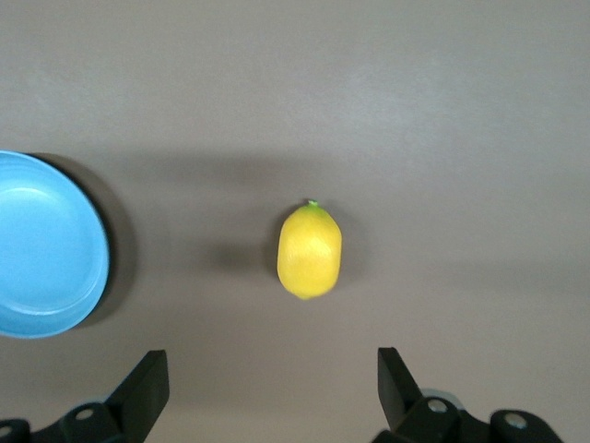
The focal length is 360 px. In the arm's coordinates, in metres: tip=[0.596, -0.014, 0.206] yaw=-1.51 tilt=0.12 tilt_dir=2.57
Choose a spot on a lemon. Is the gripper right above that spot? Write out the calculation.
Lemon: at (310, 242)
Going straight down, the gripper lands at: (294, 255)
Gap right in the image ≈ 0.014 m
Gap up in the image ≈ 0.012 m
Image right, in the arm's axes = (cos(yaw), sin(yaw)) = (cos(-1.51), sin(-1.51)) = (0.061, -0.998)
Image up, in the arm's axes = (-sin(yaw), cos(yaw)) = (0.998, 0.061)
Move = gap right × image right + gap up × image up = 0.014 × (0.061, -0.998) + 0.012 × (0.998, 0.061) = (0.013, -0.013) m
New position = tip + move = (0.596, -0.014) + (0.013, -0.013) = (0.609, -0.027) m
Length of the move = √(0.013² + (-0.013)²) = 0.018 m
Lined up (within 0.02 m)? 0.018 < 0.02, so yes
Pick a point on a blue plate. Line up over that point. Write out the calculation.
Blue plate: at (53, 244)
Going straight down, the gripper lands at: (294, 255)
Gap right in the image ≈ -0.257 m
Gap up in the image ≈ -0.004 m
Image right, in the arm's axes = (cos(yaw), sin(yaw)) = (cos(-1.51), sin(-1.51)) = (0.061, -0.998)
Image up, in the arm's axes = (-sin(yaw), cos(yaw)) = (0.998, 0.061)
Move = gap right × image right + gap up × image up = -0.257 × (0.061, -0.998) + (-0.004) × (0.998, 0.061) = (-0.020, 0.256) m
New position = tip + move = (0.596, -0.014) + (-0.020, 0.256) = (0.576, 0.242) m
Length of the move = √((-0.020)² + 0.256²) = 0.257 m
Lined up to begin with (within 0.02 m)? 0.257 ≥ 0.02, so no
